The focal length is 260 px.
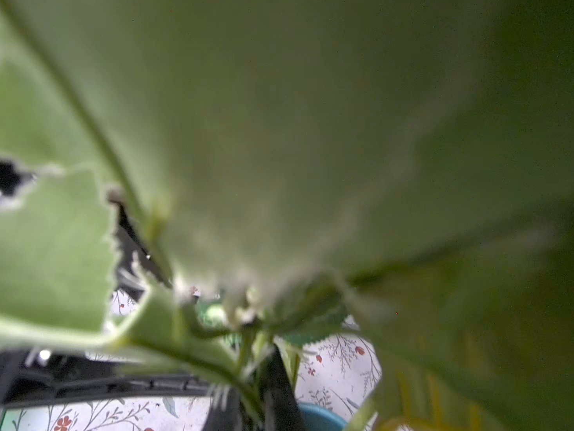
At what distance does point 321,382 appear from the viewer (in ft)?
1.29

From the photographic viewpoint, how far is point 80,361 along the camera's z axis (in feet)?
0.32

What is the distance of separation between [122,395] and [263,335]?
6.5 cm

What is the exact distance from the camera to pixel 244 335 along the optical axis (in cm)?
8.6

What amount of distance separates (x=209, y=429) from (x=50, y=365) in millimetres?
71

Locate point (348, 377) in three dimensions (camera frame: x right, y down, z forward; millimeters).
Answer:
(88, 223, 410)

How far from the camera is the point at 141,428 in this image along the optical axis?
0.29 m

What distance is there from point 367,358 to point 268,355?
1.379 ft

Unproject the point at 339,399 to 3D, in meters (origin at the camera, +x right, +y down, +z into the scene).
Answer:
(0.069, 0.234, 0.378)

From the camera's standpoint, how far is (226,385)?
75 millimetres

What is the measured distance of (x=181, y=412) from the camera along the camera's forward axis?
318 mm

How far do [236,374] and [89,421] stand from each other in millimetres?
351

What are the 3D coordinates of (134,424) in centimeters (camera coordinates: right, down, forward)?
(-17.9, 22.9, 29.5)

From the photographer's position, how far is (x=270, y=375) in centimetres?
7.6

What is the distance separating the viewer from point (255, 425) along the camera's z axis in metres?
0.07

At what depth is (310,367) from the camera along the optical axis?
409 mm
